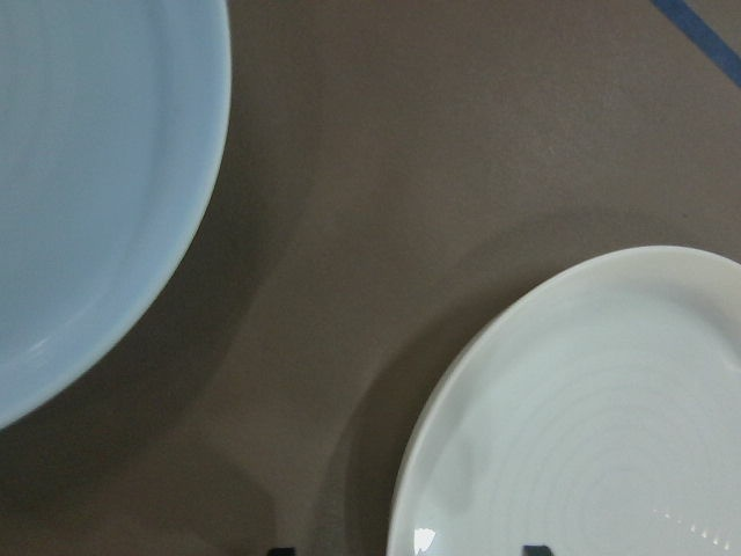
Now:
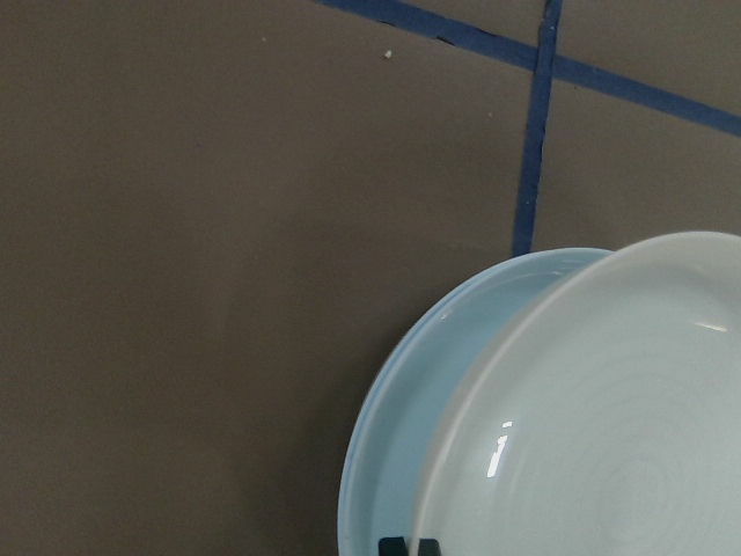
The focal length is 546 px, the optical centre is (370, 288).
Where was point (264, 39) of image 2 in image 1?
out of view
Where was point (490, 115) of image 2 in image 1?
out of view
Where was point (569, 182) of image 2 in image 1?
out of view
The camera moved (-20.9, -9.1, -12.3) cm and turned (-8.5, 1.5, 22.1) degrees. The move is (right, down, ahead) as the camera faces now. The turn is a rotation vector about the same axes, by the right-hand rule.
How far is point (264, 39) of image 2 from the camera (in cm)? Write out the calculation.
Match in image 1: out of view, so can't triangulate
Depth ≈ 19.1 cm
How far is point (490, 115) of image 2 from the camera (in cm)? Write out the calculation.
Match in image 1: out of view, so can't triangulate
Depth ≈ 22.3 cm
